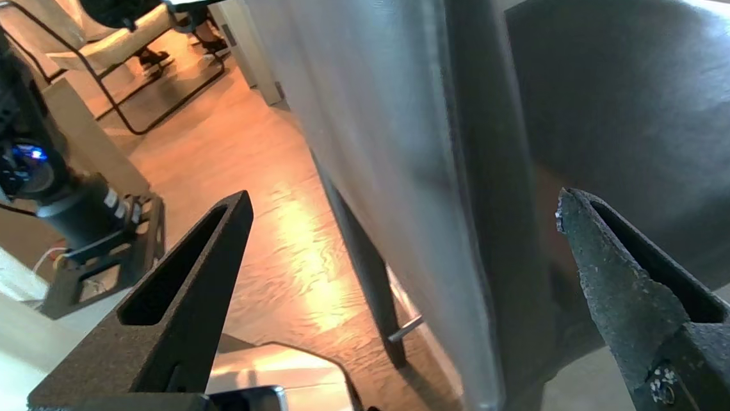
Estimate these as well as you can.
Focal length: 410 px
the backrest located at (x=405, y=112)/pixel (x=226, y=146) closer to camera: the backrest located at (x=405, y=112)
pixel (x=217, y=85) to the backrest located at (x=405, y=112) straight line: 238 cm
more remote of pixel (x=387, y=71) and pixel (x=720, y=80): pixel (x=720, y=80)
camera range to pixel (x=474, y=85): 12 cm
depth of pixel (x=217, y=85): 227 cm
